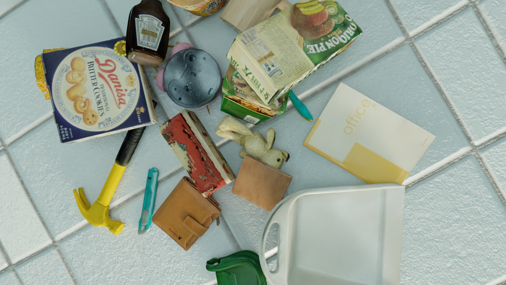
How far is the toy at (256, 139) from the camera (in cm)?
70.6
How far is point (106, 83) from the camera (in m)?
0.69
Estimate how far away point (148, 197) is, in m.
0.78
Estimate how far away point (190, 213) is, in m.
0.73
